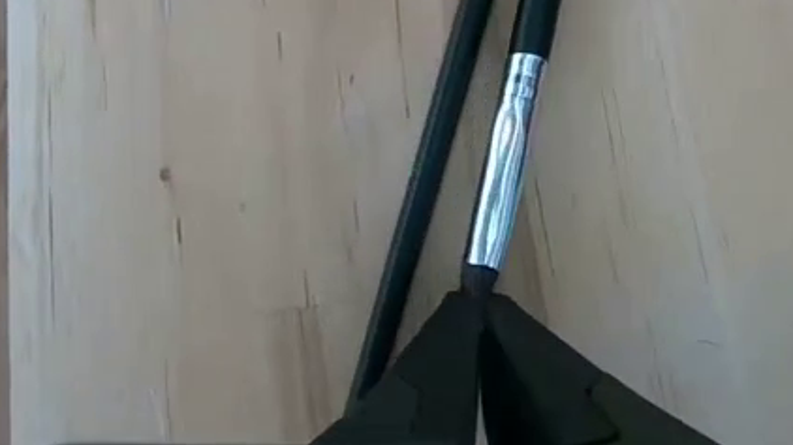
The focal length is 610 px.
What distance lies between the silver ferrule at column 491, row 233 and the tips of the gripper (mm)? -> 23 mm
